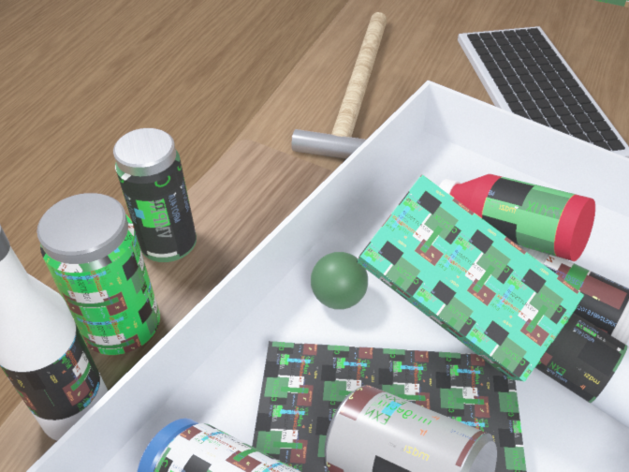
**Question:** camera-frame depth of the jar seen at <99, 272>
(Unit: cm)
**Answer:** 55.0 centimetres

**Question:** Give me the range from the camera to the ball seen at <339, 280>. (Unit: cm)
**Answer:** 63.0 centimetres

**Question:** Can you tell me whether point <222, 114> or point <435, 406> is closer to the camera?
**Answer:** point <435, 406>

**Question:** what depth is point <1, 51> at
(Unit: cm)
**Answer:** 224.9 centimetres

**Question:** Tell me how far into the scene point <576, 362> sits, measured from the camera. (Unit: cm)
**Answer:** 55.8 centimetres

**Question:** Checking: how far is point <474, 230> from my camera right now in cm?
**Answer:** 54.5 centimetres

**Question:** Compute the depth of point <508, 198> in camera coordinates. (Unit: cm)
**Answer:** 62.7 centimetres

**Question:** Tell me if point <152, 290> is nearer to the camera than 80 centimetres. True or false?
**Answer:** true

